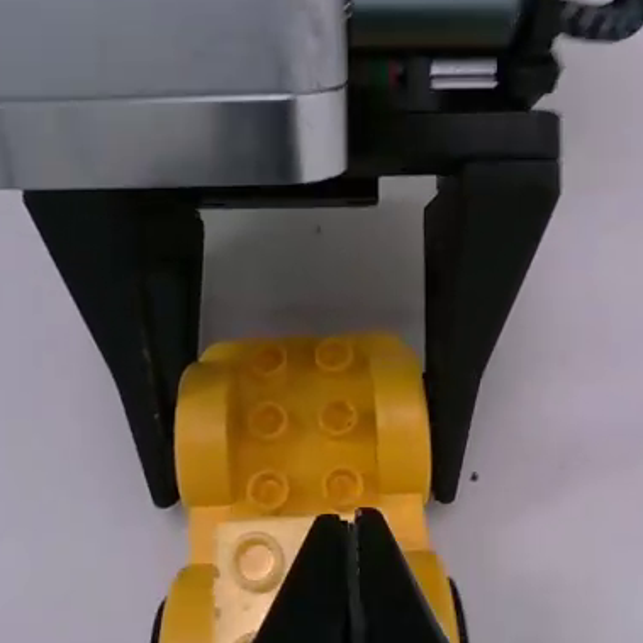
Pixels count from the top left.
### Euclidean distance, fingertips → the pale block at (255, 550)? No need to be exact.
Around 2 inches, I'd say.

